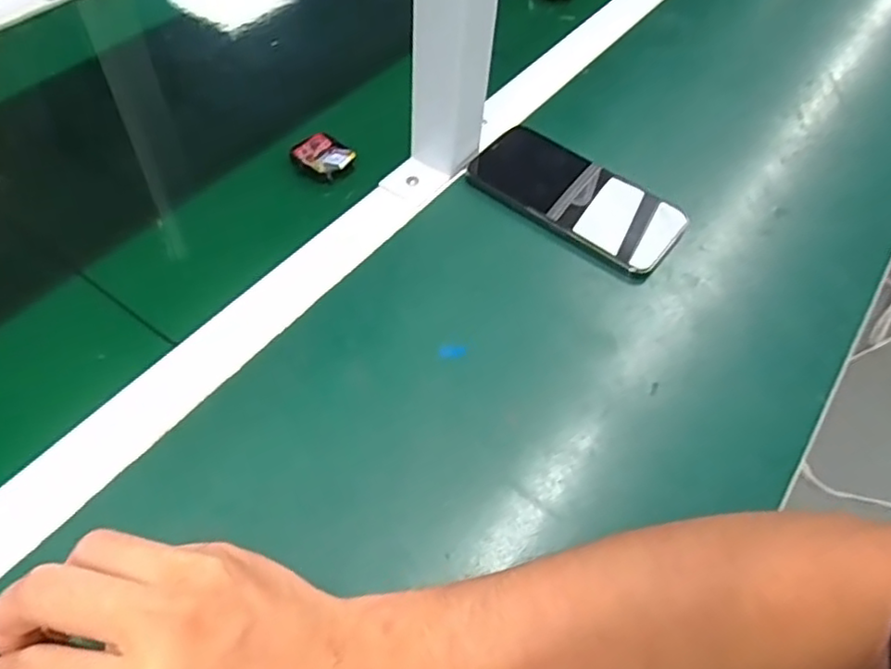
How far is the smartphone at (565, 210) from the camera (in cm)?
49.7
